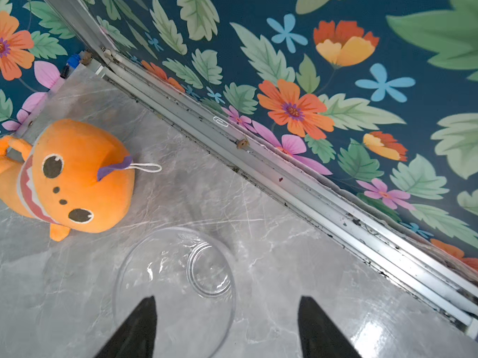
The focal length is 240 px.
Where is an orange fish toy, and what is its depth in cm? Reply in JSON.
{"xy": [72, 182], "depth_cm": 23.6}
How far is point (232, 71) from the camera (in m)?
0.261
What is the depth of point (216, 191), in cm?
31.1
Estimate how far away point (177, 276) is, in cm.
29.4
